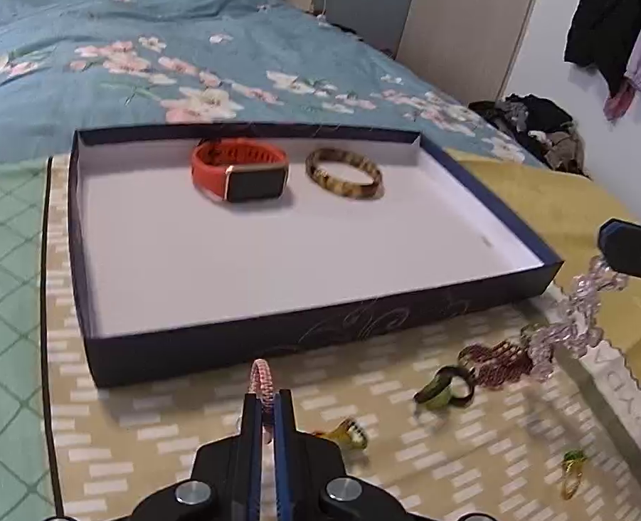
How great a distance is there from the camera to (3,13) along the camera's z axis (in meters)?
1.00

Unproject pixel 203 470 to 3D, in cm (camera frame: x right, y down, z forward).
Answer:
(-2.5, 4.5, 8.5)

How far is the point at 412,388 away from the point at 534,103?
71.41 inches

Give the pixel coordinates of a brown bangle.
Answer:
[343, 175]

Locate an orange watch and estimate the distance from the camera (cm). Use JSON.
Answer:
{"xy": [240, 175], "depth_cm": 26.5}

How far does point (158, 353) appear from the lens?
156mm

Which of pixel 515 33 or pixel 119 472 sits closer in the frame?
pixel 119 472

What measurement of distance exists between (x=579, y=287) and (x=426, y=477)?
104mm

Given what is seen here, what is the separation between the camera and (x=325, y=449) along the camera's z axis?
9.4 centimetres

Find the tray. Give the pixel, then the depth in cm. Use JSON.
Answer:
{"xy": [329, 325], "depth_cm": 19.2}

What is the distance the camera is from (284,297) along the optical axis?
0.23m

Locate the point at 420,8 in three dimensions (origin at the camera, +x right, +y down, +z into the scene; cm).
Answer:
(65.4, -153.6, 232.2)

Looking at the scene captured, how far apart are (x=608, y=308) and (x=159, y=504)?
36.7 cm

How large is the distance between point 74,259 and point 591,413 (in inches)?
11.41

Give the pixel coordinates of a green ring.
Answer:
(445, 390)

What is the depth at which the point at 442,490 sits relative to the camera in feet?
0.53

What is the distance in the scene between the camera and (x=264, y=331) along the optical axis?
175mm

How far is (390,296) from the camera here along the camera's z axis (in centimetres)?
19.9

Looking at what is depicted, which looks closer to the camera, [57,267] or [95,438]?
[95,438]

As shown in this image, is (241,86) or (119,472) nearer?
(119,472)

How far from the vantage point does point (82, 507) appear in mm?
116
